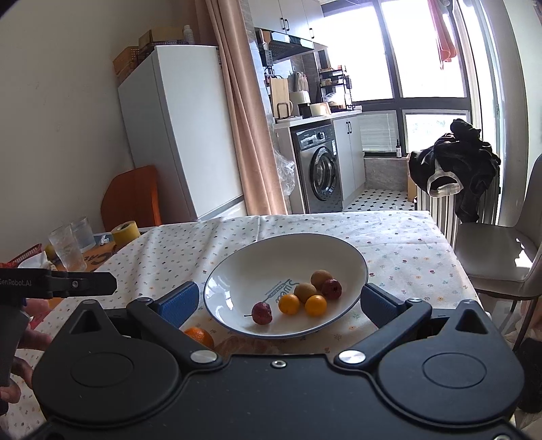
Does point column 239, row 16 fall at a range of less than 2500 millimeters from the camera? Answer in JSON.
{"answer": true}
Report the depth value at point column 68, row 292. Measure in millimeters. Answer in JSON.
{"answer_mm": 139}
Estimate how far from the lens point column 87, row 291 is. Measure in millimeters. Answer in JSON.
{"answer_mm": 153}
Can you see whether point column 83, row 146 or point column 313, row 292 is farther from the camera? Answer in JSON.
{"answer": "point column 83, row 146"}
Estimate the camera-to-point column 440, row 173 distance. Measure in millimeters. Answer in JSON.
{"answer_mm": 963}
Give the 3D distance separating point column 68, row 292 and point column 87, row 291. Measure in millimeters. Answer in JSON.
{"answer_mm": 17}
